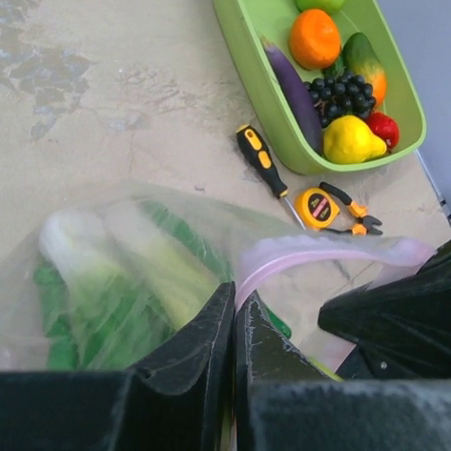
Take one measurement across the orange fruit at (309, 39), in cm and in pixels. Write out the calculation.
True size ~ 7.8 cm
Edge pixels: (289, 39), (340, 39)
Apparent size = 340 - 289 = 51 px
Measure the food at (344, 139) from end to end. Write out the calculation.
True size ~ 8.3 cm
Edge pixels: (323, 139), (381, 139)
Apparent size = 381 - 323 = 58 px
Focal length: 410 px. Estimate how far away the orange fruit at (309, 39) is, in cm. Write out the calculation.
Depth = focal length * true size / apparent size = 410 * 7.8 / 51 = 62.7 cm
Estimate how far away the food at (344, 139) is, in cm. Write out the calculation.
Depth = focal length * true size / apparent size = 410 * 8.3 / 58 = 58.7 cm
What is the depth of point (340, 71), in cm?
63.7
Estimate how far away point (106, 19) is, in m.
0.482
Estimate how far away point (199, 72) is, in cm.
53.4
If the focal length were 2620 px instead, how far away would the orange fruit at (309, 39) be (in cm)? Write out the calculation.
Depth = focal length * true size / apparent size = 2620 * 7.8 / 51 = 400.7 cm
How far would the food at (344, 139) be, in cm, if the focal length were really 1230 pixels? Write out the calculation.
Depth = focal length * true size / apparent size = 1230 * 8.3 / 58 = 176.0 cm
